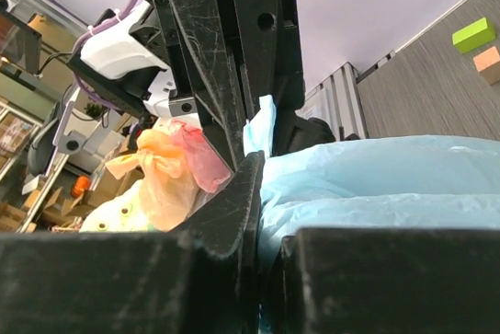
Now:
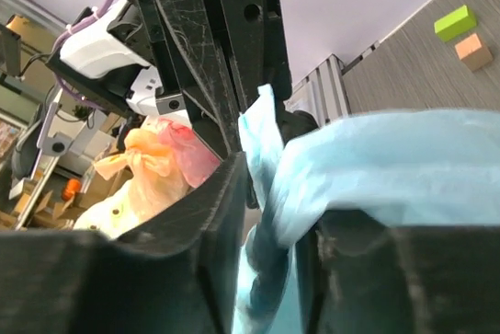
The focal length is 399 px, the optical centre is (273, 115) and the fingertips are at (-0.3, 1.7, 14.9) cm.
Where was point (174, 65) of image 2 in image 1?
[187, 69]
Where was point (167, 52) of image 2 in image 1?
[182, 57]
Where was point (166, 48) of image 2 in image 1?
[181, 52]
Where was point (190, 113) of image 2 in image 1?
[201, 117]
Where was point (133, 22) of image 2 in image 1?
[156, 26]
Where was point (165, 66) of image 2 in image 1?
[179, 70]
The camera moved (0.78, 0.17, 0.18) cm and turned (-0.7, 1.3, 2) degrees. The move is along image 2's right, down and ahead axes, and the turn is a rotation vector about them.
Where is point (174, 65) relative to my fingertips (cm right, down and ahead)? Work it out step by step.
In image 1: (187, 69)
Lens distortion: small
Corrected for the turn = (187, 69) rotated by (0.7, -1.3, -2) degrees = (176, 67)
Disparity in x = 176 − 174 = 2 px, too small to triangulate
Depth by eye ≈ 20.4 cm
Right of the camera = (x − centre x) × depth / focal length = (174 − 273) × 20.4 / 399 = -5.1 cm
Down from the camera = (y − centre y) × depth / focal length = (65 − 115) × 20.4 / 399 = -2.6 cm
From the fingertips = (right, down, depth) − fingertips = (-5.1, -2.6, 20.4) − (-0.3, 1.7, 14.9) = (-4.8, -4.3, 5.5) cm
Between the fingers? no
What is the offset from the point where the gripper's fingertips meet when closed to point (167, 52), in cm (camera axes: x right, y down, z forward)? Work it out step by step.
In image 1: (182, 57)
Lens distortion: small
Corrected for the turn = (182, 57) rotated by (0.7, -1.3, -2) degrees = (170, 55)
Disparity in x = 170 − 167 = 3 px, too small to triangulate
Depth by eye ≈ 21.3 cm
Right of the camera = (x − centre x) × depth / focal length = (167 − 273) × 21.3 / 399 = -5.7 cm
Down from the camera = (y − centre y) × depth / focal length = (52 − 115) × 21.3 / 399 = -3.4 cm
From the fingertips = (right, down, depth) − fingertips = (-5.7, -3.4, 21.3) − (-0.3, 1.7, 14.9) = (-5.4, -5.1, 6.4) cm
Between the fingers? no
